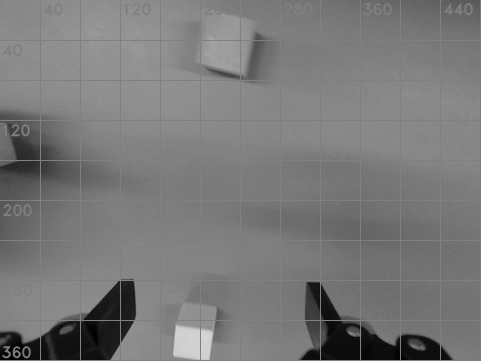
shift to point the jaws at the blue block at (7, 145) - 33.7 centimeters left; 8.2 centimeters up
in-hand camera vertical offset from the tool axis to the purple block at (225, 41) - 20.2 centimeters up
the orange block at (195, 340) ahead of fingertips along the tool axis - 27.9 centimeters
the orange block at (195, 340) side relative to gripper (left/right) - left
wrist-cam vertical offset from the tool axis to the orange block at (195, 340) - 23.0 centimeters down
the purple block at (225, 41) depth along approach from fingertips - 20.0 centimeters
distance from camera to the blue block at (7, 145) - 42.9 centimeters
